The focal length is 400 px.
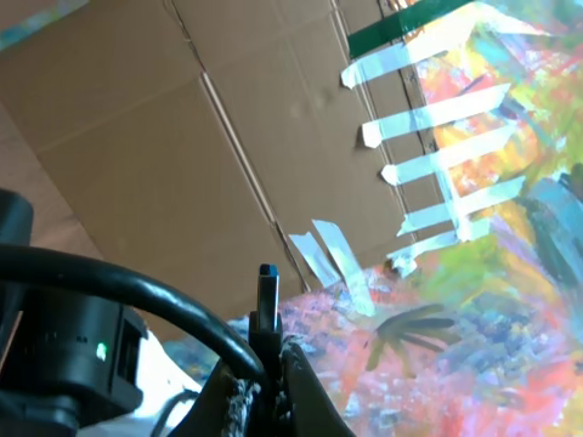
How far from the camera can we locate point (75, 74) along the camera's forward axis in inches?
32.59

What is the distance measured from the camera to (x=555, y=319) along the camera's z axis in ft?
3.815

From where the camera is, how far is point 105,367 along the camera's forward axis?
0.218 metres

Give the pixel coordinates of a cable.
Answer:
(125,285)

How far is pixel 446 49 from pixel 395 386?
95.0cm

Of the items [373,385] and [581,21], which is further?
[373,385]

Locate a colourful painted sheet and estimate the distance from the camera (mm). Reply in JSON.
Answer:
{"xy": [513, 243], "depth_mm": 1061}

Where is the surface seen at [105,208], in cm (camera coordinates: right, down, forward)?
(-45.5, -2.5, 93.7)

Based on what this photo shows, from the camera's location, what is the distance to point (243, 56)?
84.1 centimetres

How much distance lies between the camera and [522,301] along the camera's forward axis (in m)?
1.133

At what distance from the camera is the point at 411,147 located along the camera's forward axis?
3.095 ft

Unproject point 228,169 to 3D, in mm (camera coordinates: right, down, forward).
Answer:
(-148, -116, 925)

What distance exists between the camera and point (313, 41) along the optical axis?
84.2cm

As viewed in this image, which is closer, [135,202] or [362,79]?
[362,79]

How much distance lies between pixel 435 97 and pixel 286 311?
2.147 feet

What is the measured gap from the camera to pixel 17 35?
778 mm

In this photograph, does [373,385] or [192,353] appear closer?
[192,353]

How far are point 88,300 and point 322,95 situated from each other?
75.4cm

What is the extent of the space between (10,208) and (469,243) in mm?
1065

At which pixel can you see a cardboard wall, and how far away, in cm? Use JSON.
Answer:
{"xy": [160, 145], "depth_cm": 89.3}
